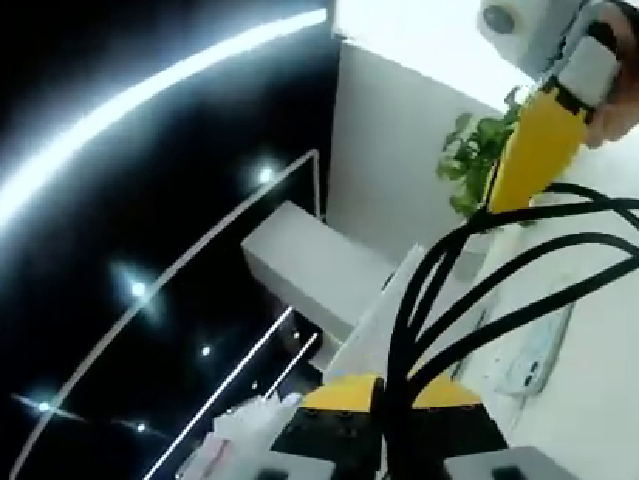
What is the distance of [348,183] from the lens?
4081 mm

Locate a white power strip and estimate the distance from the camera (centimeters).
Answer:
(534, 355), 30.0 centimeters

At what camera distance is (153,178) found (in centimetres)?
233.0

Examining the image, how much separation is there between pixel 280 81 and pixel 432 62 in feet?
4.46

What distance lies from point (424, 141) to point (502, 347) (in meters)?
2.75

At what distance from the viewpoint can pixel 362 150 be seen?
3.52m

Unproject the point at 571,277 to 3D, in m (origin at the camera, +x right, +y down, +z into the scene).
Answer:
(0.329, 0.058, 0.338)

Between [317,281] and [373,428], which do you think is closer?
[373,428]

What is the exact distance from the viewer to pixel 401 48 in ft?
7.80

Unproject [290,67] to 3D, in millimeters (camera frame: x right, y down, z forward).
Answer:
(-334, -1553, 2699)

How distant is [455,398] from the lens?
8.1 centimetres

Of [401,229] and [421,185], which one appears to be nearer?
[421,185]

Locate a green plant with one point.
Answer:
(471, 157)

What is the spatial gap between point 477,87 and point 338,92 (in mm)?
1517

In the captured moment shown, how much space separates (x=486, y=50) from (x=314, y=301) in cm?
259.5

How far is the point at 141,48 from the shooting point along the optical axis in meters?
1.56

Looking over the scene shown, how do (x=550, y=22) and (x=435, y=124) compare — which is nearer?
(x=550, y=22)

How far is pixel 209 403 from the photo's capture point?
4792 mm

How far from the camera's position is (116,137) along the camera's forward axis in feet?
6.12
